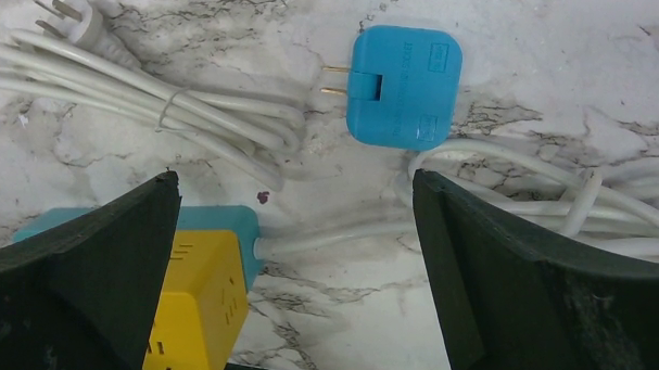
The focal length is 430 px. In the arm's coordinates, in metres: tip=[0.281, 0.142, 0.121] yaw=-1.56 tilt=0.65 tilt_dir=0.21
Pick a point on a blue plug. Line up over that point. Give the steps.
Blue plug: pixel (404, 72)
Where the gripper would land: (333, 118)
Error right in the picture ≈ 0.040 m
Error up in the picture ≈ 0.029 m
Picture right, in the arm's axes = (cos(yaw), sin(yaw)) = (cos(-1.56), sin(-1.56)) = (0.011, -1.000)
Picture up, in the arm's axes = (-sin(yaw), cos(yaw)) = (1.000, 0.011)
Move = error right * picture right + error up * picture up = 0.040 * (0.011, -1.000) + 0.029 * (1.000, 0.011) = (0.029, -0.040) m
Target = tip + move = (0.281, 0.142) + (0.029, -0.040) = (0.310, 0.102) m
Distance to move = sqrt(0.029^2 + (-0.040)^2) = 0.049 m
Lined up to begin with (within 0.02 m)? 0.049 >= 0.02, so no
